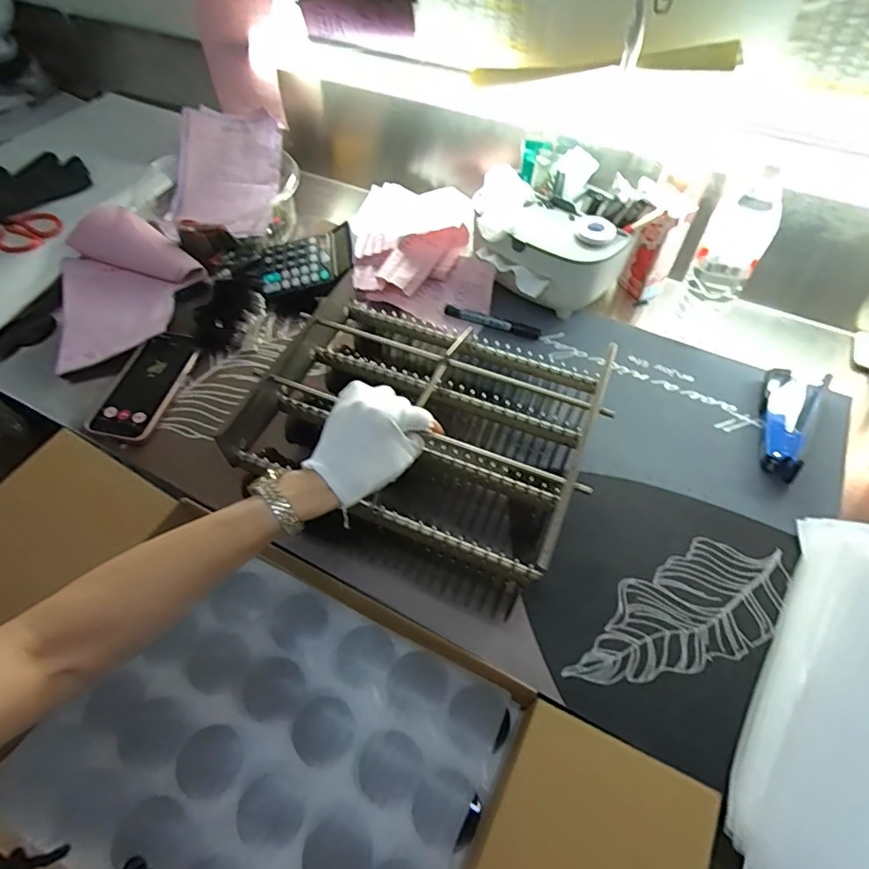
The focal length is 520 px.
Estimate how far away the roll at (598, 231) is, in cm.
65.1
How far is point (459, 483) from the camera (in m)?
0.477
